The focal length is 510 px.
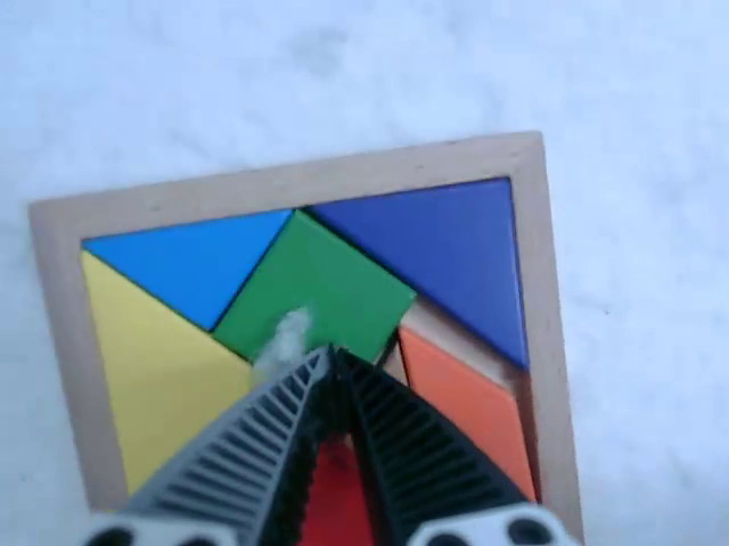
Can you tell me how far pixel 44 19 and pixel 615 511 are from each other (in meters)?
0.18

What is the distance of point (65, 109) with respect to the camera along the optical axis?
0.379 ft

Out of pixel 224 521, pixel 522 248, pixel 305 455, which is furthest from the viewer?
pixel 522 248

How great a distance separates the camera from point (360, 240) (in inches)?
4.59

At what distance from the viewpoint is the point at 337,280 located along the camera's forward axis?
0.12 meters

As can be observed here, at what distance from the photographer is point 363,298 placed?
11.7 centimetres

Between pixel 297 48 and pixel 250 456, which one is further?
pixel 297 48

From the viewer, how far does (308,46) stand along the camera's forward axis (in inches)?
4.64

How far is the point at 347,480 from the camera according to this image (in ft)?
0.39

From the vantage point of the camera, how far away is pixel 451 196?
0.12 meters

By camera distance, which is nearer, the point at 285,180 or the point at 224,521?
the point at 224,521

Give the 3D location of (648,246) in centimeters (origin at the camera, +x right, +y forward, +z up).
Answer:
(7.1, 12.8, 0.7)

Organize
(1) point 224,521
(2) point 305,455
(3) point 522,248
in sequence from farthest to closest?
(3) point 522,248 > (2) point 305,455 > (1) point 224,521

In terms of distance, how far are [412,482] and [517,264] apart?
0.06 metres

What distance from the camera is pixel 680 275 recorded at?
0.426 ft

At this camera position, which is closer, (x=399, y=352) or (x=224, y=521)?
(x=224, y=521)

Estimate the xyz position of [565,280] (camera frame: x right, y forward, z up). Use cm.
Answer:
(5.0, 12.8, -0.1)

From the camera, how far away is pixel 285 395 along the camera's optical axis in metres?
0.10

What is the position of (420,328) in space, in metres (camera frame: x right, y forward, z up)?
(0.013, 0.121, -0.012)

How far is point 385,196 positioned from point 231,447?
0.06 metres

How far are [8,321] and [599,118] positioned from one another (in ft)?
0.48

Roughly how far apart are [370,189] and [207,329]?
0.05 m
